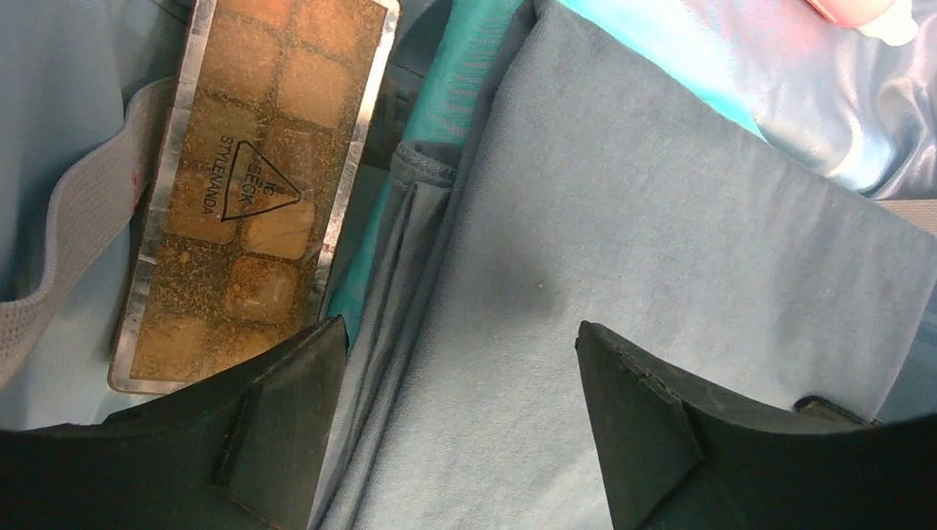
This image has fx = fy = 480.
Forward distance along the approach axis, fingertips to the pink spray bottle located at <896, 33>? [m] approx. 0.179 metres
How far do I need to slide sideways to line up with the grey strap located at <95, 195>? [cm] 7.5 centimetres to the left
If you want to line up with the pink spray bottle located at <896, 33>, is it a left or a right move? right
